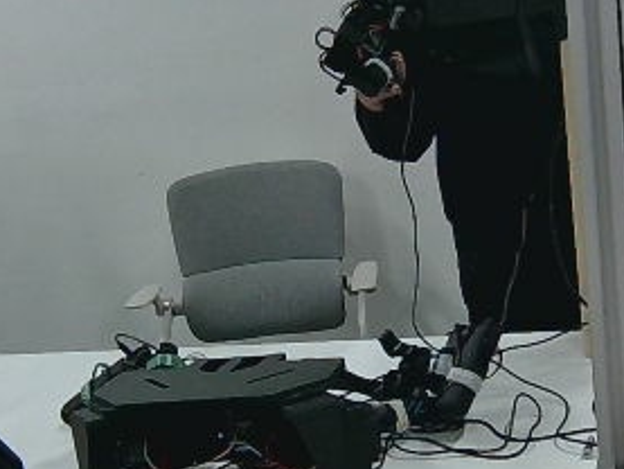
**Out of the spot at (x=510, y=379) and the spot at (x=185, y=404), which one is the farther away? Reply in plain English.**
Of the two, the spot at (x=510, y=379) and the spot at (x=185, y=404), the farther is the spot at (x=510, y=379).

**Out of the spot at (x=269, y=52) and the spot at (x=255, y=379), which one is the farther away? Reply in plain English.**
Of the two, the spot at (x=269, y=52) and the spot at (x=255, y=379), the farther is the spot at (x=269, y=52).

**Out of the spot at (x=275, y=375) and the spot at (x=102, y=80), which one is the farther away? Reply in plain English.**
Of the two, the spot at (x=275, y=375) and the spot at (x=102, y=80), the farther is the spot at (x=102, y=80).

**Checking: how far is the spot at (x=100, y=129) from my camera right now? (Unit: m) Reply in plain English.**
Measured from the camera, the spot at (x=100, y=129) is 2.91 m away.

